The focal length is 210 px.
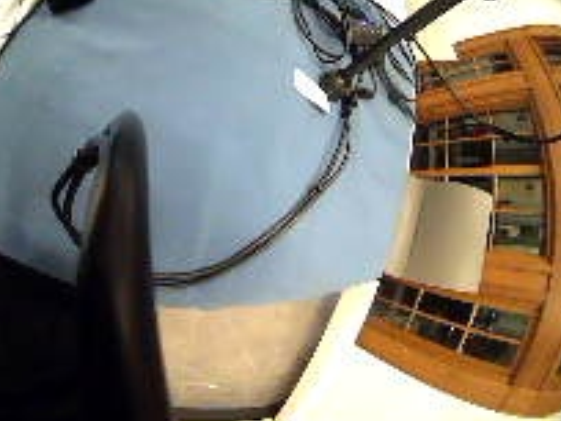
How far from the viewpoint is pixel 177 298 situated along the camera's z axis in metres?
0.156

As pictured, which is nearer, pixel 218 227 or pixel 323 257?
pixel 218 227

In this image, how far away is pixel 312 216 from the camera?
0.221m

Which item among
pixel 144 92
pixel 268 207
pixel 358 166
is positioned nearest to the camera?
pixel 144 92

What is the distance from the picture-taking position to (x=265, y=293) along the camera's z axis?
200 mm

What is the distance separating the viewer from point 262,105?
0.173m

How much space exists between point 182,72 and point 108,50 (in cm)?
6.5

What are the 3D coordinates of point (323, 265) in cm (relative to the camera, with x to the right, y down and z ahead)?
(4.8, 6.2, 23.4)

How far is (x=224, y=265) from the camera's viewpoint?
169 mm

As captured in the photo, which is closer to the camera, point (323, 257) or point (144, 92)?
point (144, 92)

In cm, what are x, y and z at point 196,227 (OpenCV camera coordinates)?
(-6.3, 1.3, 15.4)

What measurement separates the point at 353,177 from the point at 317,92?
11.1 centimetres

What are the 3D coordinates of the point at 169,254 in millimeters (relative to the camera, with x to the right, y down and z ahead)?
(-82, 34, 144)

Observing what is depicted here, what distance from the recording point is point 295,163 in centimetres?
19.5

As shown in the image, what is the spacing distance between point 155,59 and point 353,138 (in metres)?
0.233

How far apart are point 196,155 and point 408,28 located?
0.232 metres

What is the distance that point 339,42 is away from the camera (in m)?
0.233

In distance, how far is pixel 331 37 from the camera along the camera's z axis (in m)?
0.225

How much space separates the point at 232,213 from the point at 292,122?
0.334 feet

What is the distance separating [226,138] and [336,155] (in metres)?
0.122

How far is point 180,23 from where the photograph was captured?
127 millimetres

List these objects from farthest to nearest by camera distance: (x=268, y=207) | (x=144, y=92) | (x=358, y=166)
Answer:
(x=358, y=166) > (x=268, y=207) > (x=144, y=92)
